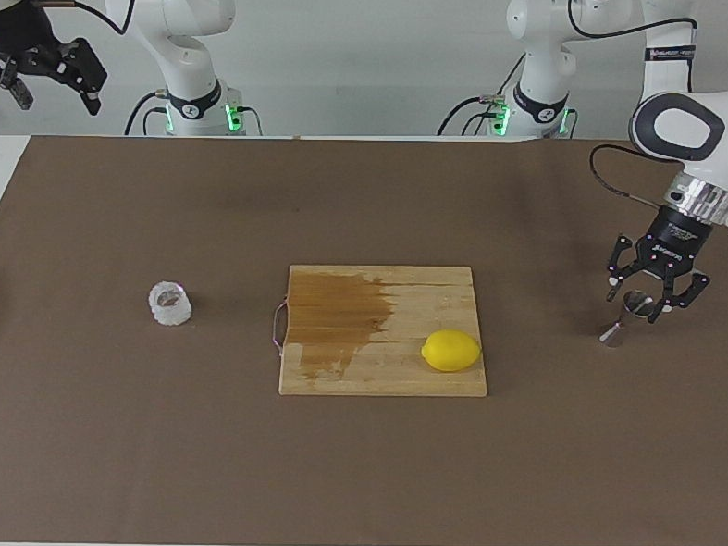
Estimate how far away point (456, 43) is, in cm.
177.9
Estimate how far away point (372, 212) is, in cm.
113.1
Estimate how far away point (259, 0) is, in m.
1.66
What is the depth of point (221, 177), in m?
1.18
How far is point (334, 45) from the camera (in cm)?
178.1
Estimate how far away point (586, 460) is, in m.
0.85
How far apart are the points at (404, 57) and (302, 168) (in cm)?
81.4
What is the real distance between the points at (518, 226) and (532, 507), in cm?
51.5
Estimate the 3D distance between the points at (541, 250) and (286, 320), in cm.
49.7
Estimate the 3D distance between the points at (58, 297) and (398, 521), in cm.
68.4
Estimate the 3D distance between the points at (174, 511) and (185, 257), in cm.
43.9
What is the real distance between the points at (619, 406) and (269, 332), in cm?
57.7
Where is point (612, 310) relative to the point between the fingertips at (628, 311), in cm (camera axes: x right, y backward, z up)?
2.1, -10.2, -1.1
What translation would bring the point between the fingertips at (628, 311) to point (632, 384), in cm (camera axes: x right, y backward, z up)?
1.8, -2.4, -12.1
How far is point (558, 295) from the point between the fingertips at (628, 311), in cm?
14.1
